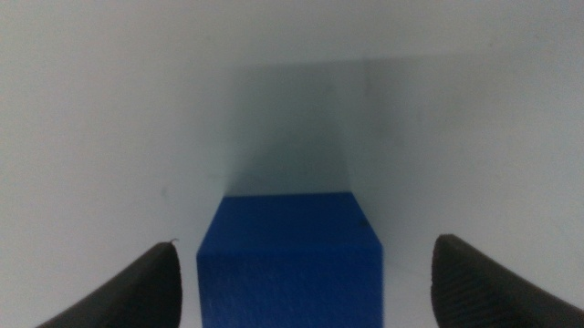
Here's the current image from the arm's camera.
### For the blue cube seen at (291, 264), what's the left/right correction for the gripper? In mm, please.
Left: 5 mm

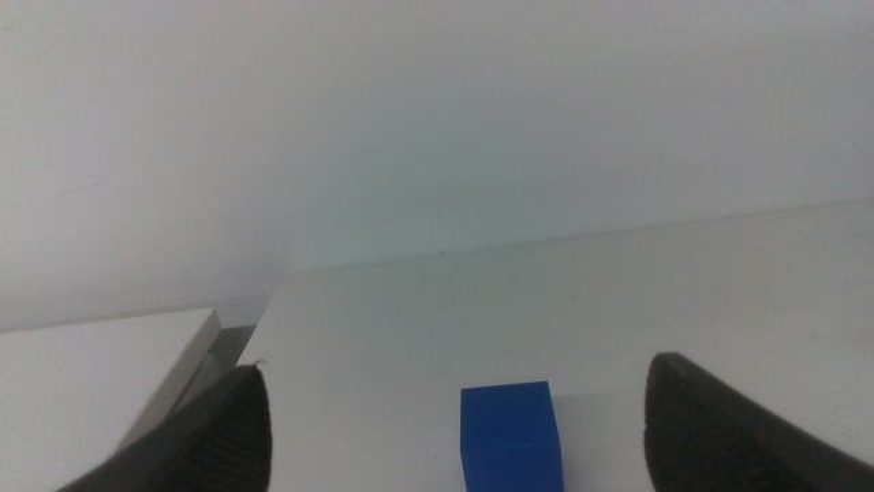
### For the blue cube seen at (510, 436), what's the left/right correction for the gripper? In mm, please.
Right: 33 mm

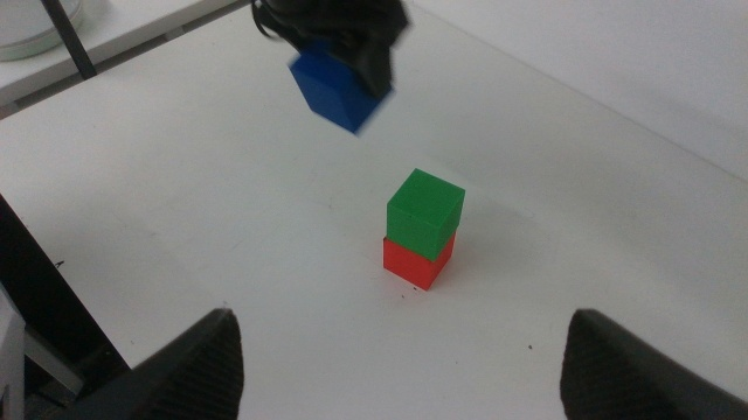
### For the red cube seen at (414, 259), what's the left/right correction for the gripper? In mm, please.
Right: 31 mm

